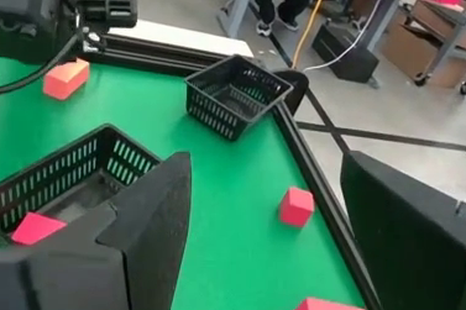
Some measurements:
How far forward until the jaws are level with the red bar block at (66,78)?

Still 38.0 cm.

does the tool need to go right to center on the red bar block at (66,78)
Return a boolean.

False

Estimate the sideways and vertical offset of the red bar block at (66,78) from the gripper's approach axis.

Go 21.5 cm to the left and 9.7 cm down.

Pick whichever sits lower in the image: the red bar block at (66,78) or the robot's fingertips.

In the image, the robot's fingertips appear lower than the red bar block at (66,78).

